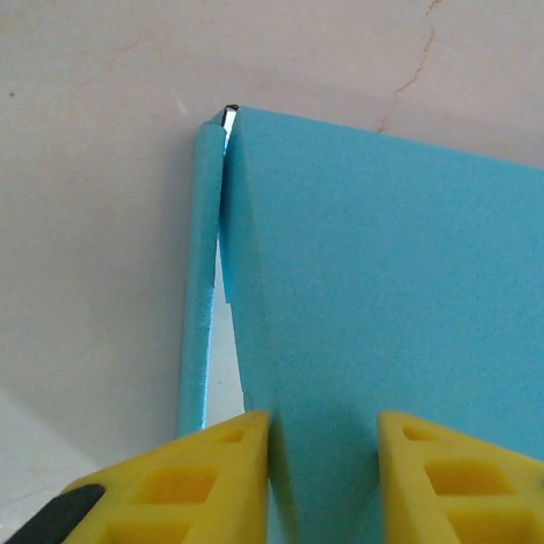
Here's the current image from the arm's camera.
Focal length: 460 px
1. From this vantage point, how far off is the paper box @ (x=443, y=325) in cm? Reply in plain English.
The depth is 11.6cm.
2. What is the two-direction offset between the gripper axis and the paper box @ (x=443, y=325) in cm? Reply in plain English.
Jog 3.1cm to the right and 0.8cm up.
